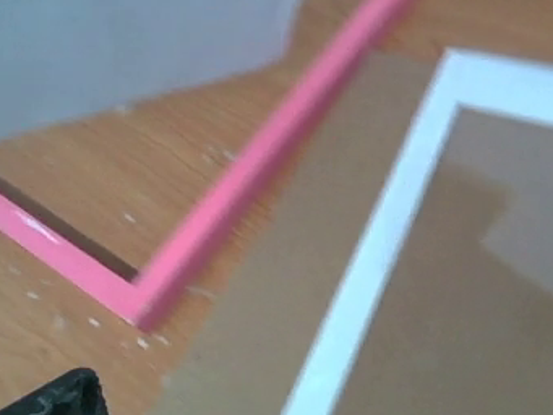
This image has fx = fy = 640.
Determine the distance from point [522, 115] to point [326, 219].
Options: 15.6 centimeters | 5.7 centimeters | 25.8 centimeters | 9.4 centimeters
15.6 centimeters
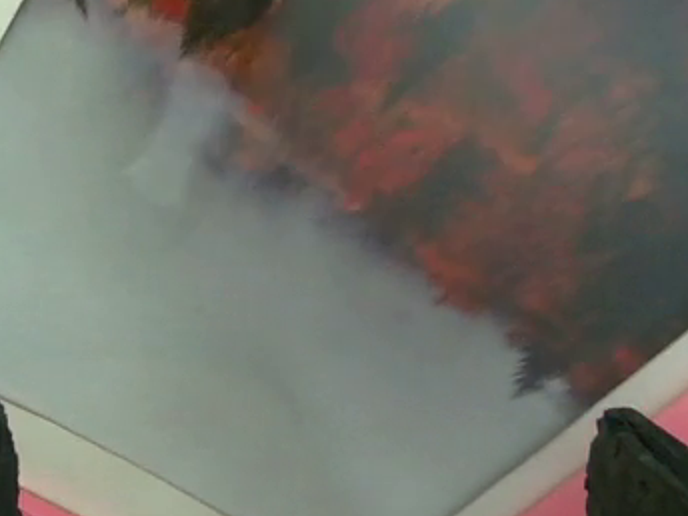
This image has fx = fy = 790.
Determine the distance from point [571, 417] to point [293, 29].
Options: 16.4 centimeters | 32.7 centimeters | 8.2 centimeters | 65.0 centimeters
16.4 centimeters
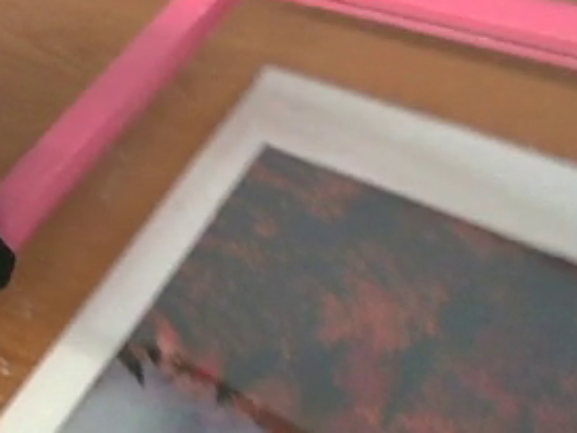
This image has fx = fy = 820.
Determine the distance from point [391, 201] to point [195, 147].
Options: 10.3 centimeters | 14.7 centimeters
10.3 centimeters
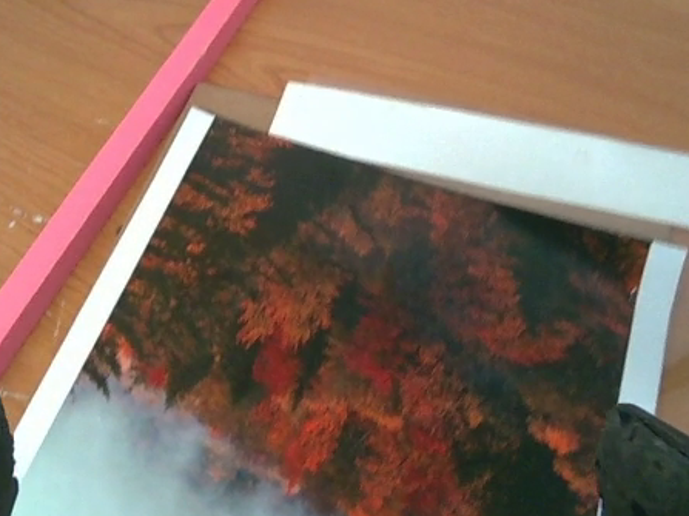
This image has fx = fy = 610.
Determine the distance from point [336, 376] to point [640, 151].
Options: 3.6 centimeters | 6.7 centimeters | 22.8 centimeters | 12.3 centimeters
22.8 centimeters
